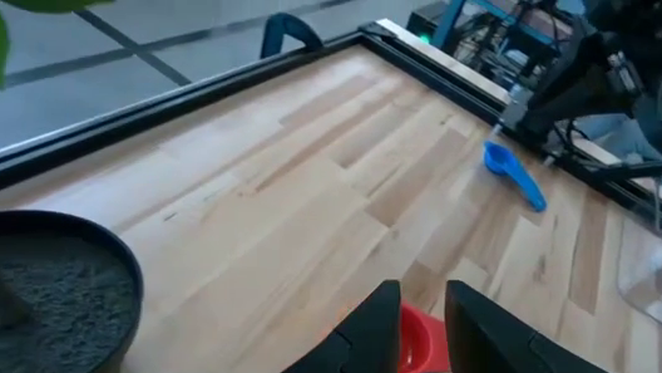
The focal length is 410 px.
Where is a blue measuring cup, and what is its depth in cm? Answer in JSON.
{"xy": [513, 175], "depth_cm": 61.9}
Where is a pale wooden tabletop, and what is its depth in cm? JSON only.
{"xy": [300, 163], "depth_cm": 49.2}
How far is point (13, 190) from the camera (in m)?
0.343
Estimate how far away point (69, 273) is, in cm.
23.3
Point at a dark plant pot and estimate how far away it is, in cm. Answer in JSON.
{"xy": [55, 295], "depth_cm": 22.4}
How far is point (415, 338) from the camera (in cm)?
31.3
